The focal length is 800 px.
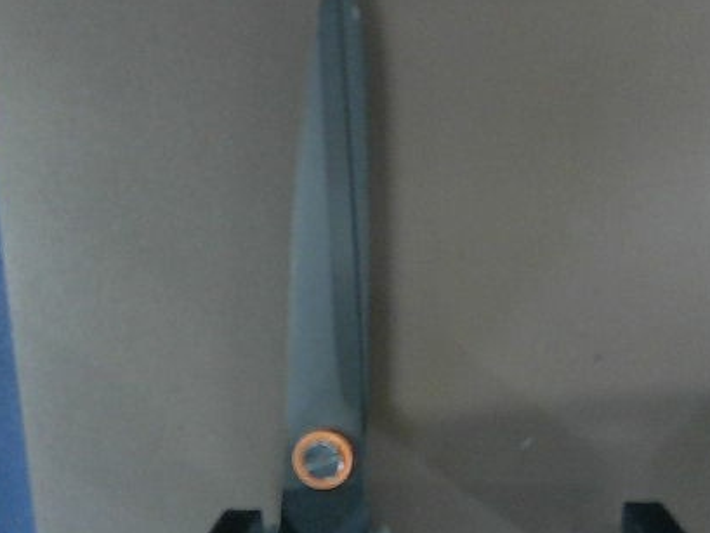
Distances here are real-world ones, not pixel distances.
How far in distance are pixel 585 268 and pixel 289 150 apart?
0.190 feet

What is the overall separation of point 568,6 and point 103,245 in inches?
3.71

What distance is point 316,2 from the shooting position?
0.472 ft

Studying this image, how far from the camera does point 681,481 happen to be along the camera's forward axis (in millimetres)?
147

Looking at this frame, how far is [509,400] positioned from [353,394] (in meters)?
0.029

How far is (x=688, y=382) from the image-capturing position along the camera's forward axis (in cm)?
14.5

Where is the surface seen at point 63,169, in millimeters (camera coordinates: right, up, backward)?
(-54, 18, -151)

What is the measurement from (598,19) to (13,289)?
11.8cm

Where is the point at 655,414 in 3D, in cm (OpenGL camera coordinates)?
(5.6, -2.7, -14.6)

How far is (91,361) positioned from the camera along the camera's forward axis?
0.155 meters

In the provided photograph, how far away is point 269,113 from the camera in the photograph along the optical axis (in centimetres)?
14.7

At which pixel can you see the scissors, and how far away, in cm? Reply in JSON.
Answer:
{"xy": [330, 294], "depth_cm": 14.6}

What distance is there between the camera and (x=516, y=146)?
143 mm

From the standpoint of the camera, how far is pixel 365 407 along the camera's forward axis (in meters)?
0.150

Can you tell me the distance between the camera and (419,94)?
144 mm
